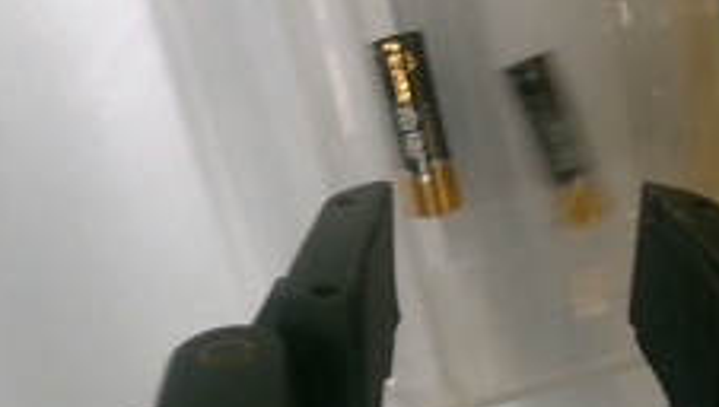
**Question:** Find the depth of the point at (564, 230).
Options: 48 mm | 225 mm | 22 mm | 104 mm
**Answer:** 225 mm

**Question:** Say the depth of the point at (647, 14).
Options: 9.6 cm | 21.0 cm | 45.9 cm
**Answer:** 21.0 cm

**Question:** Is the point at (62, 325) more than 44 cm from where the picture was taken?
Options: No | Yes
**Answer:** No

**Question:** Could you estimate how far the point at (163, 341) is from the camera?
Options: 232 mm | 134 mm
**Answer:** 232 mm

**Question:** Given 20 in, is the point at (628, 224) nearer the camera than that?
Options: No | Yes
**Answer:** Yes

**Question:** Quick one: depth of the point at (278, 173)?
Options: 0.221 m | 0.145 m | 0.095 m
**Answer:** 0.221 m

